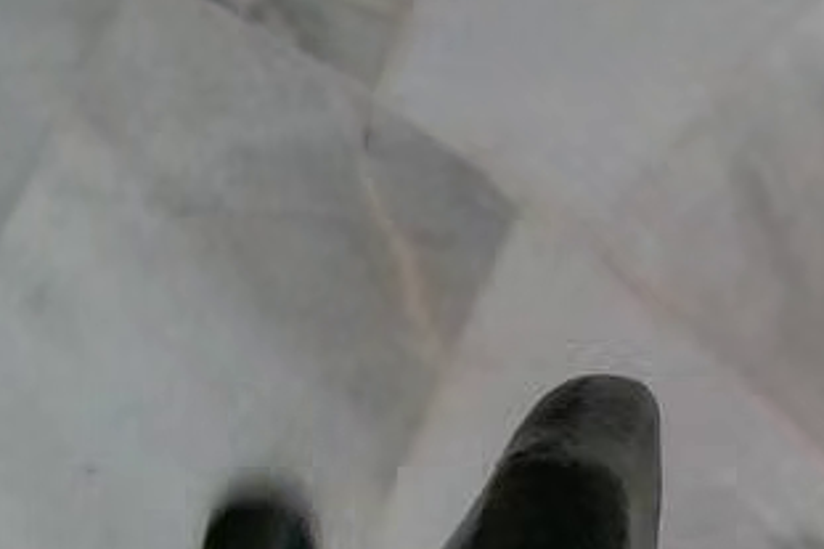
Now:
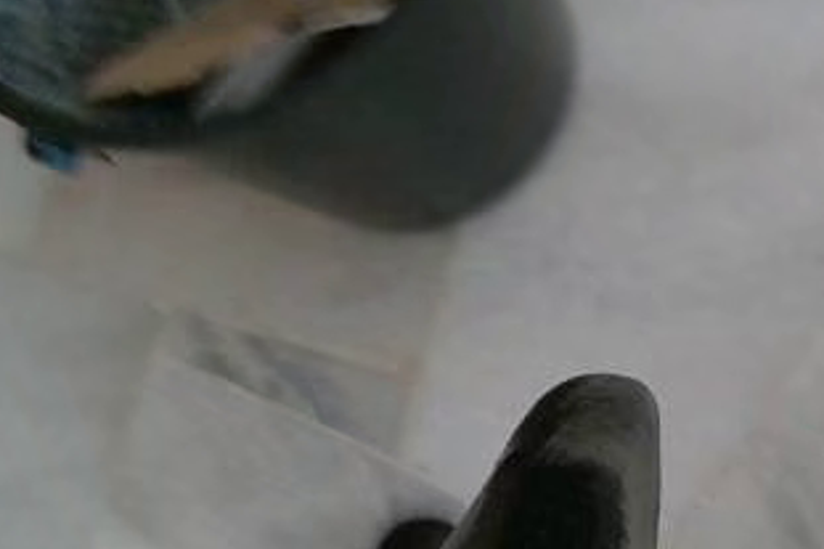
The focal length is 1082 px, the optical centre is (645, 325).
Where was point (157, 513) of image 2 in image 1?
[126, 120]
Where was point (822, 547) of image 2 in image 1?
[776, 211]
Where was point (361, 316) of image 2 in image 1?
out of view
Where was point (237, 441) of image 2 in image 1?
[215, 59]
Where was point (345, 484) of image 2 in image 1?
[321, 108]
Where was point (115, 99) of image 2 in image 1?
out of view
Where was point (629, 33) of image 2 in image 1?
out of view
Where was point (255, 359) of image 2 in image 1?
out of view
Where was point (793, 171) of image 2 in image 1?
out of view
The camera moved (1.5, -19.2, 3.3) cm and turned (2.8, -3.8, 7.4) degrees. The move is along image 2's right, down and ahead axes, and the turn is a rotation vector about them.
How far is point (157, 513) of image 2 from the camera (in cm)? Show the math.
Same point in image 1: (126, 120)
Lens distortion: small
With the camera's turn undone = (126, 120) rotated by (-2.8, 3.8, -7.4) degrees = (197, 241)
Disparity in y = 241 - 513 = -272 px
Pixels from centre = 241 - 325 = -84 px
Depth = (focal length · move down - pixels from centre · move ahead) / disparity = (1082 · (-19.2) - (-84) · 3.3) / (-272) = (-20774.4 - (-277.2)) / (-272) = -20497.2 / (-272) = 75.4 cm
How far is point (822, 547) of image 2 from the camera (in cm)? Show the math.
Same point in image 1: (776, 211)
Lens distortion: small
With the camera's turn undone = (776, 211) rotated by (-2.8, 3.8, -7.4) degrees = (836, 243)
Disparity in y = 243 - 547 = -304 px
Pixels from centre = 243 - 325 = -82 px
Depth = (focal length · move down - pixels from centre · move ahead) / disparity = (1082 · (-19.2) - (-82) · 3.3) / (-304) = (-20774.4 - (-270.6)) / (-304) = -20503.8 / (-304) = 67.4 cm
